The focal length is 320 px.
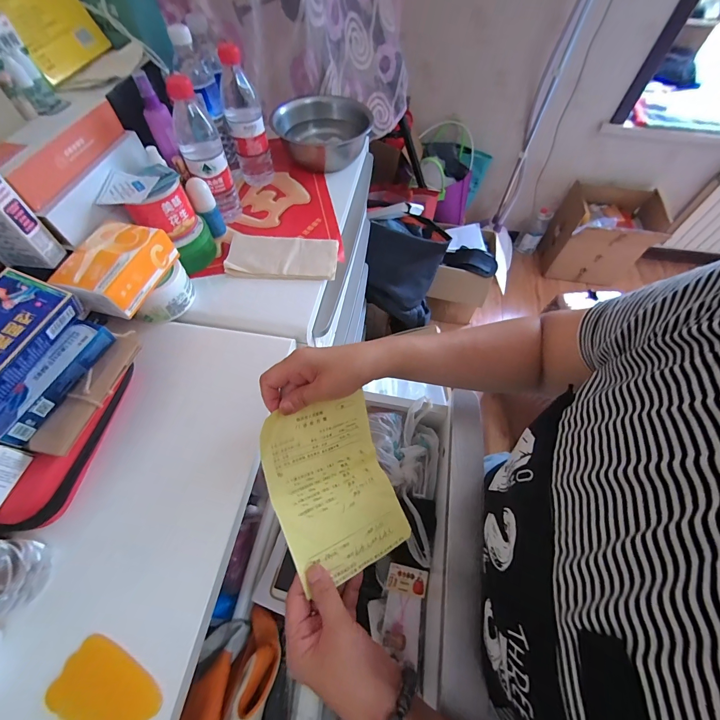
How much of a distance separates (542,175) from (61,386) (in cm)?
188.4

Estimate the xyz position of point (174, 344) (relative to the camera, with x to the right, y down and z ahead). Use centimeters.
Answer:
(-26.1, -2.2, 45.8)

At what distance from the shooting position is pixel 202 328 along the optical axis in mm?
477

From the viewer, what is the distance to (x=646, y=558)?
0.595ft

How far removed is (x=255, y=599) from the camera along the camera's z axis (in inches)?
14.97

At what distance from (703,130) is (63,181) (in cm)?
217.1

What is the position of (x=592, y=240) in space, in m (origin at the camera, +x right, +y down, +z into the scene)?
(1.171, -0.603, 1.639)

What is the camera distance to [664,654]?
0.161 meters

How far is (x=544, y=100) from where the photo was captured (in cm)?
129.5

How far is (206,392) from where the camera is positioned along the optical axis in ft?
1.504

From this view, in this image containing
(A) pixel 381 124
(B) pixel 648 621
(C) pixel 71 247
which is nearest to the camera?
(B) pixel 648 621

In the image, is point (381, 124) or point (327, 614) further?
point (381, 124)

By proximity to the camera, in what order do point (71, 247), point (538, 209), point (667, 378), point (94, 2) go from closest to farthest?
point (667, 378), point (71, 247), point (94, 2), point (538, 209)

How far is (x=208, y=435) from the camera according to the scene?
0.443m

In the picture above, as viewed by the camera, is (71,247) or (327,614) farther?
(71,247)

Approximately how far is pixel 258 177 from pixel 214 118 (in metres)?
0.120

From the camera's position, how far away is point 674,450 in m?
0.189

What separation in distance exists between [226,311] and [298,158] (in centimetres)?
38.3

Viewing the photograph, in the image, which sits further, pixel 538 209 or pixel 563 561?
pixel 538 209

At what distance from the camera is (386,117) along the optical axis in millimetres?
928

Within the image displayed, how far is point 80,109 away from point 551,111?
1.587 meters

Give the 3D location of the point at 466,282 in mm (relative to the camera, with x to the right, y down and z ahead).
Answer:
(456, -330, 1391)

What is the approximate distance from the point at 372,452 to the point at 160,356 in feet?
1.042
